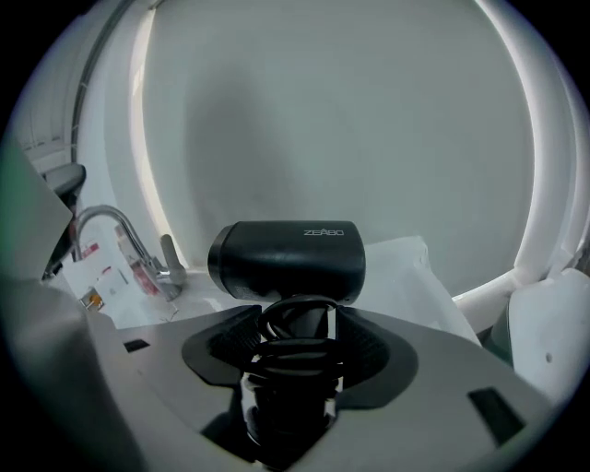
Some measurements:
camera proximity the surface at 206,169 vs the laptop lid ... not in frame
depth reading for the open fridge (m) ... open fridge not found
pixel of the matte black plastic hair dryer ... 288,262
